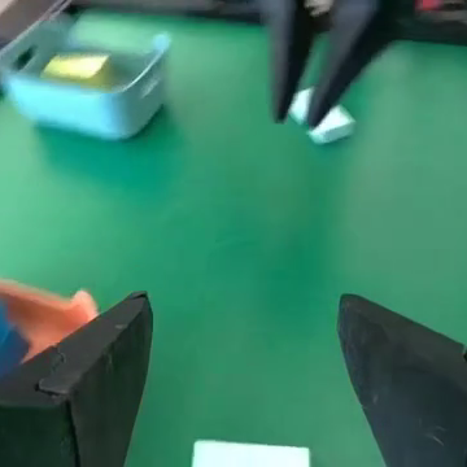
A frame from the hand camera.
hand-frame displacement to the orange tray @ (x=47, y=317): Left by 11.4 centimeters; down by 8.5 centimeters; forward by 13.9 centimeters.
